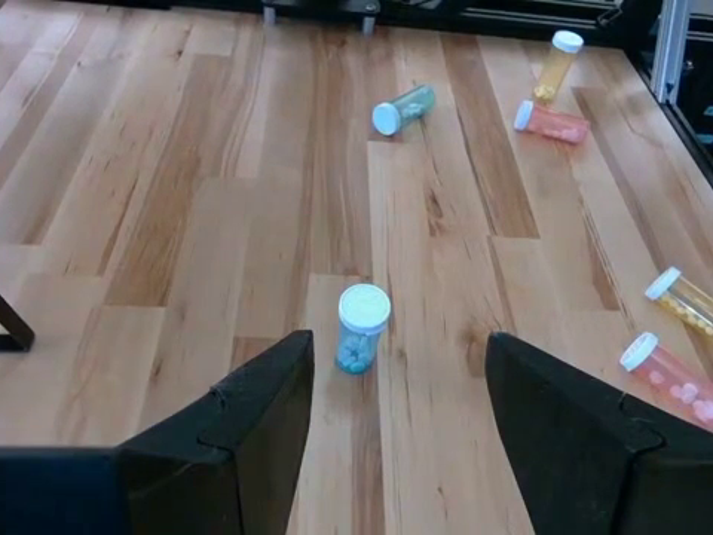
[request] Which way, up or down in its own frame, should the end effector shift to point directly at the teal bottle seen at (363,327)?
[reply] Down.
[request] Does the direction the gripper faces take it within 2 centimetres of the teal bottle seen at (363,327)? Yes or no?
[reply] No.
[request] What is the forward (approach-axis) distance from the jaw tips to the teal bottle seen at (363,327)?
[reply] 4.6 inches.
